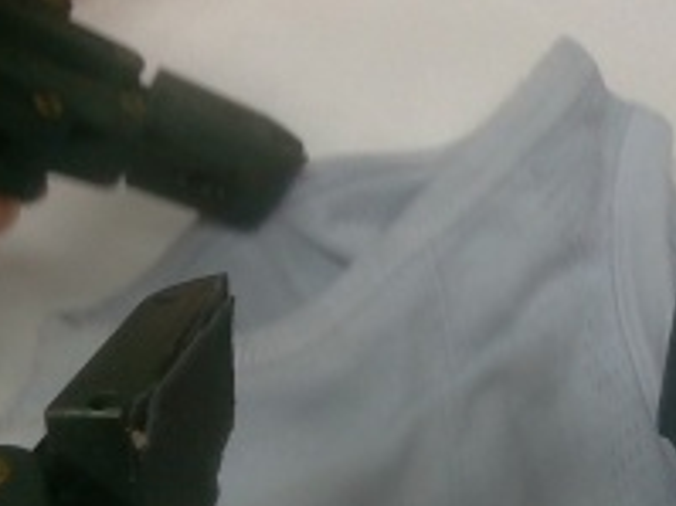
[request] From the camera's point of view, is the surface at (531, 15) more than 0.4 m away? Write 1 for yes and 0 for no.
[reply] 0
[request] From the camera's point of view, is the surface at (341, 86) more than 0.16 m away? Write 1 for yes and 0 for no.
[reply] 1
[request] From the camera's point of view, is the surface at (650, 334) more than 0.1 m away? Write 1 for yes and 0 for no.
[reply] 1
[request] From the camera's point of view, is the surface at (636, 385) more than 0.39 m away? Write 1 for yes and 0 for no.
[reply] 0
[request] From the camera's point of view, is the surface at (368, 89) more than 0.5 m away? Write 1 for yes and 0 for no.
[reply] 0
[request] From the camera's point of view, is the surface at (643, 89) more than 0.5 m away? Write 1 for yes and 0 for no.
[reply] 0
